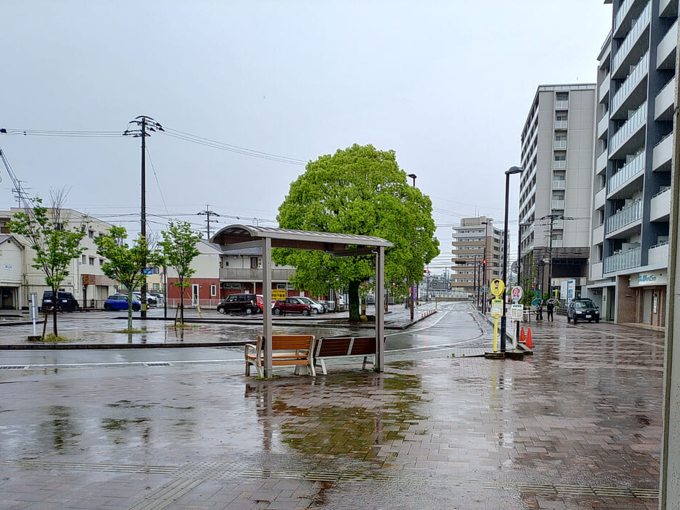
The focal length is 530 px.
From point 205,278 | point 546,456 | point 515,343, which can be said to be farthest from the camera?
point 205,278

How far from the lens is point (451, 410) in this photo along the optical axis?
7.54 metres

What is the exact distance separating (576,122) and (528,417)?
6290 cm

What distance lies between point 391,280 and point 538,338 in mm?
9134

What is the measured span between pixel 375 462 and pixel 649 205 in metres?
30.4

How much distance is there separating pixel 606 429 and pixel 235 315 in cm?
3593

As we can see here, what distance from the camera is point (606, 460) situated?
5255mm

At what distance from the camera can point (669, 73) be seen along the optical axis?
29.6 meters

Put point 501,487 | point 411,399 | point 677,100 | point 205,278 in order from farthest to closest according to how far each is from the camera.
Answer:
point 205,278 > point 411,399 > point 501,487 > point 677,100

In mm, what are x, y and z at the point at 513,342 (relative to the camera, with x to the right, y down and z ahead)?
(6436, 3242, 19257)

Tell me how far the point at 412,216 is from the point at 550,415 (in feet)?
72.9

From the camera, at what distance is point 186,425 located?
6.88 metres

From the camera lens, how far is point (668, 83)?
2831 cm

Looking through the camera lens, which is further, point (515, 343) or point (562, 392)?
point (515, 343)

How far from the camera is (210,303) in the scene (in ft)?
180

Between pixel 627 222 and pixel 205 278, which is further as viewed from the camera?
pixel 205 278

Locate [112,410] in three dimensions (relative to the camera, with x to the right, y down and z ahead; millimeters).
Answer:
(-3290, 2247, 7861)

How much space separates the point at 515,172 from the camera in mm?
18898

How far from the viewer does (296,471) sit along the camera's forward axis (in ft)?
16.5

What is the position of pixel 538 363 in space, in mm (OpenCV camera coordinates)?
(5087, 2792, 13249)

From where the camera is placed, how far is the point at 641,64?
3201cm

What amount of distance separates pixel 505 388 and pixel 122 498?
22.8 feet

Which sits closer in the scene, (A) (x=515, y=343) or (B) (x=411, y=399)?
(B) (x=411, y=399)
